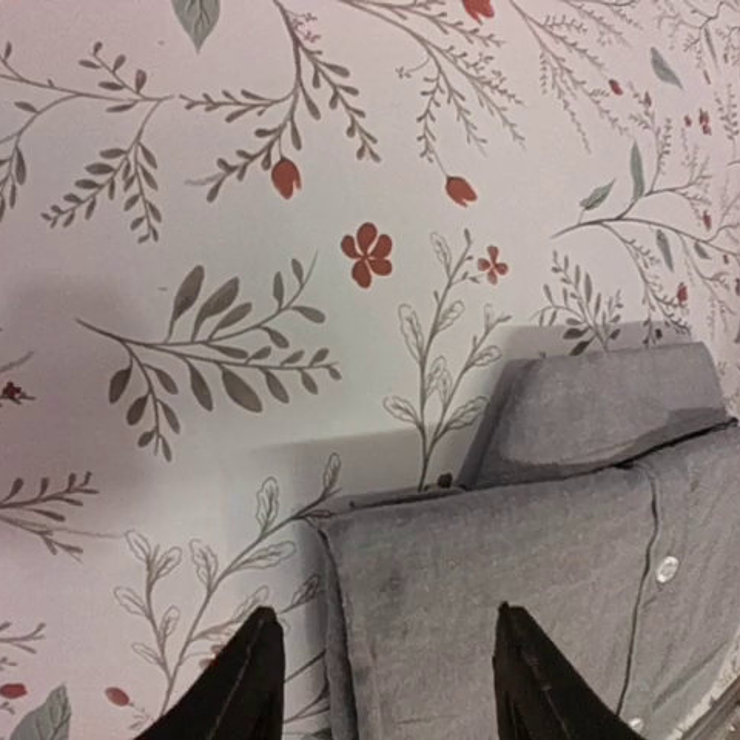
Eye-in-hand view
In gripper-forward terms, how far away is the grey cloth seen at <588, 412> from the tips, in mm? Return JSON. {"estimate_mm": 85}
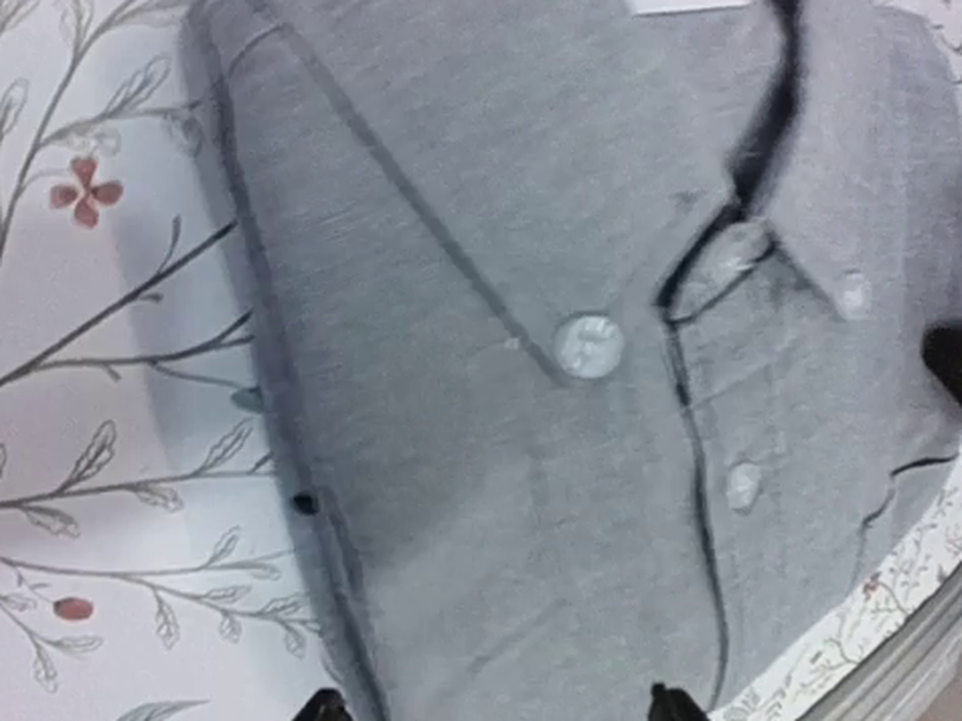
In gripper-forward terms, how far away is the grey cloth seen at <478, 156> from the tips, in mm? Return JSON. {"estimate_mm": 59}
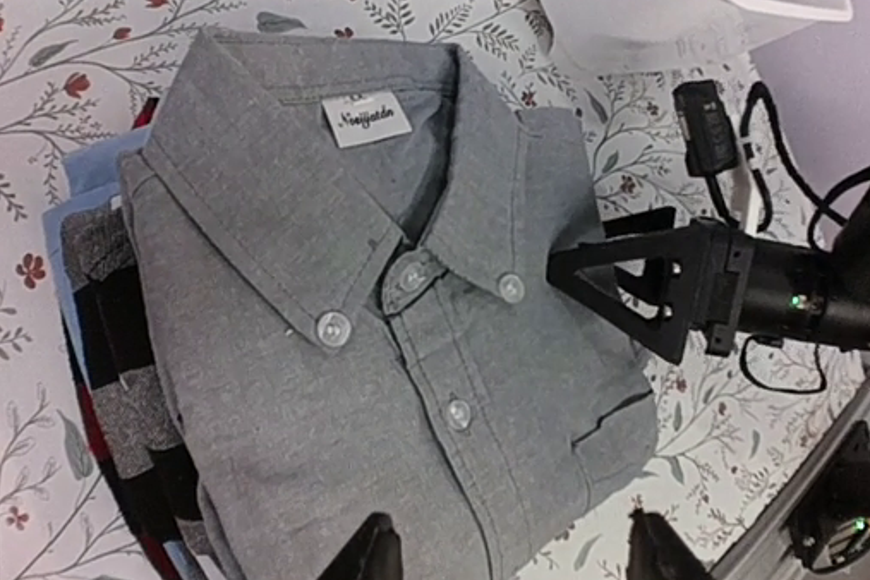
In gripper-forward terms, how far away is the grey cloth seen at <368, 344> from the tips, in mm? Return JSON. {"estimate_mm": 105}
